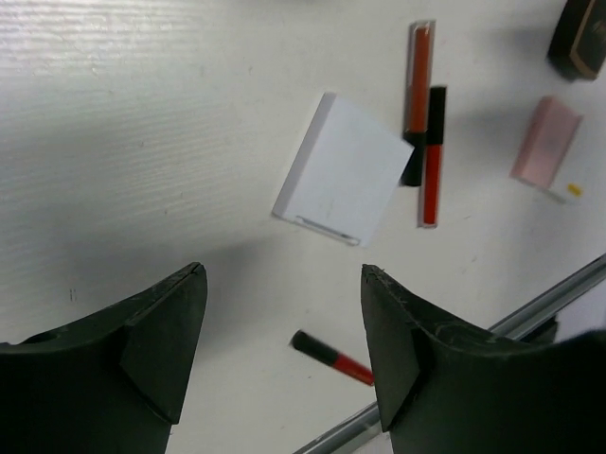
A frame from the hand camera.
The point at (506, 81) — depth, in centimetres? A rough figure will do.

29 centimetres

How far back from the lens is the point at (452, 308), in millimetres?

364 millimetres

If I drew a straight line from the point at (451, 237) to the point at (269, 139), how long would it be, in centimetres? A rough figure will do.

20 centimetres

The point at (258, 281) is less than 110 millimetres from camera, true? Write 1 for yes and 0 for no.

0

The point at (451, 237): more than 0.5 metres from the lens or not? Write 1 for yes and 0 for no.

0

